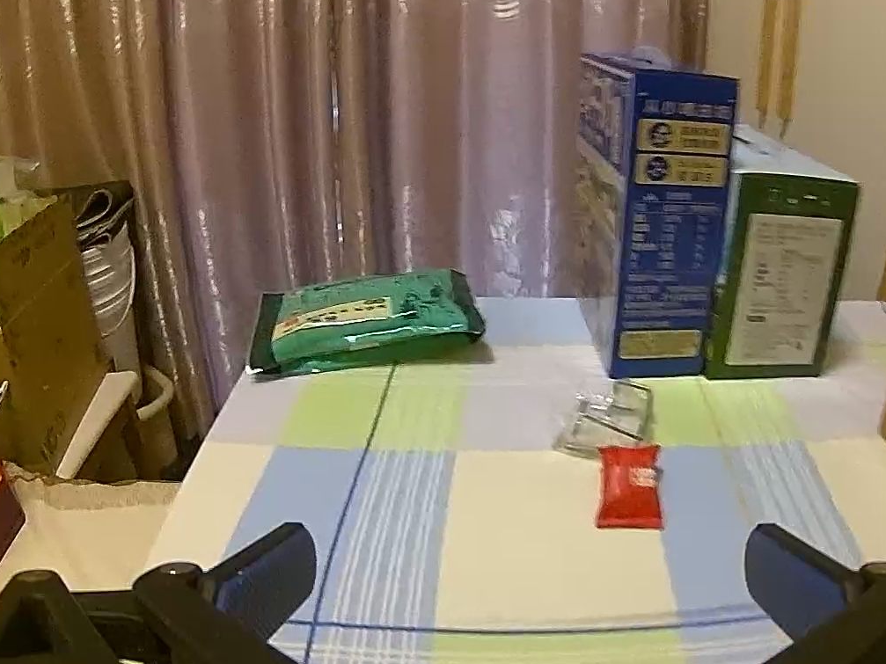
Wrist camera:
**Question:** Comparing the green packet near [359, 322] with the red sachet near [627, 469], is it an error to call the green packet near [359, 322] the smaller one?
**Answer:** yes

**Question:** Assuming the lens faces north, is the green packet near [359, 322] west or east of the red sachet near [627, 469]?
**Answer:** west

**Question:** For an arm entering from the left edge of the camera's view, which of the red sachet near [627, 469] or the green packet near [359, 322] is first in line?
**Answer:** the green packet

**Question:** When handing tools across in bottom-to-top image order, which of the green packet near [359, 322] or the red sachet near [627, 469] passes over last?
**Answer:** the green packet

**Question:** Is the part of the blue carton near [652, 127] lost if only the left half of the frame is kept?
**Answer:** yes

